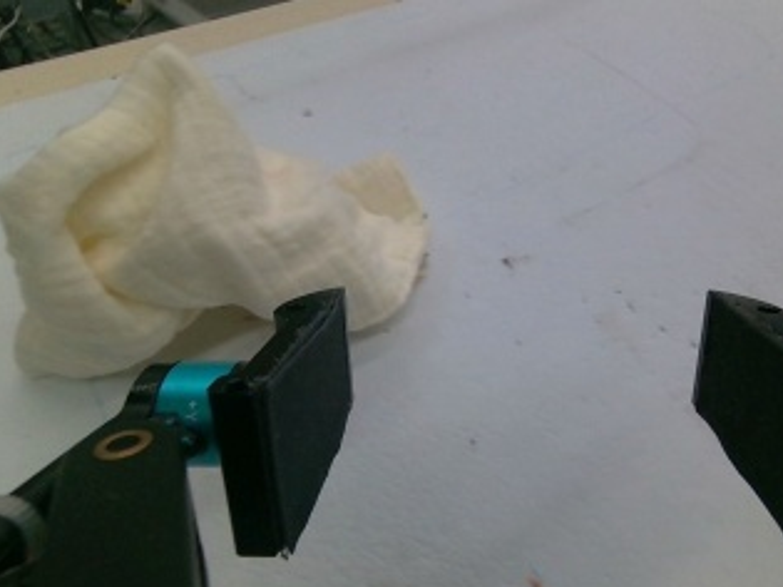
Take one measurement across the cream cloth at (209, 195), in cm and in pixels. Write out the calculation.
Physical size ≈ 15.2 cm
Opposite edges: (6, 233), (395, 162)
Apparent size = √((395 - 6)² + (233 - 162)²) = 395 px
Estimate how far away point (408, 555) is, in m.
0.174
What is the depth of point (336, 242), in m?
0.190
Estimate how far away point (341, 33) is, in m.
0.371
